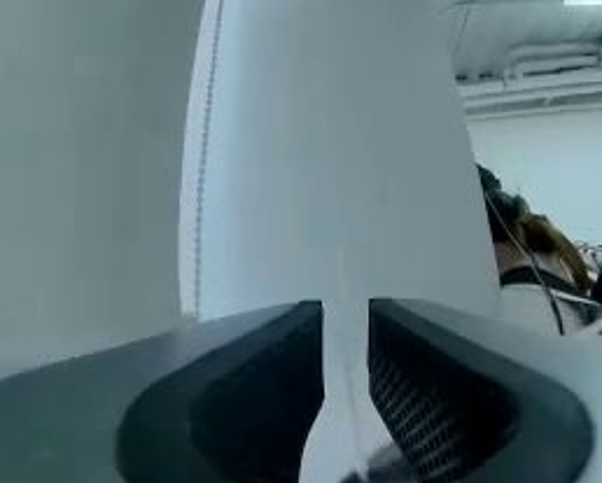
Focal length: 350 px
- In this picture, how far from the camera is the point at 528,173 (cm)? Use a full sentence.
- In camera coordinates, the point at 528,173 has a depth of 239.8 centimeters.
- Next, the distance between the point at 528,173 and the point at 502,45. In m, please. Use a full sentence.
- The distance from the point at 528,173 to the point at 502,45 is 1.037 meters.
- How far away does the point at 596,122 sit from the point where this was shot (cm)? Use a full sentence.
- In this image, the depth of the point at 596,122 is roughly 228.5 centimeters.
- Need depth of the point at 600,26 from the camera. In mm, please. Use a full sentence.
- The point at 600,26 lies at roughly 1729 millimeters from the camera.
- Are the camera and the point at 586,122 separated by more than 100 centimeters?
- Yep.
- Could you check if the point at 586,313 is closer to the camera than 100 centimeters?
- Yep.
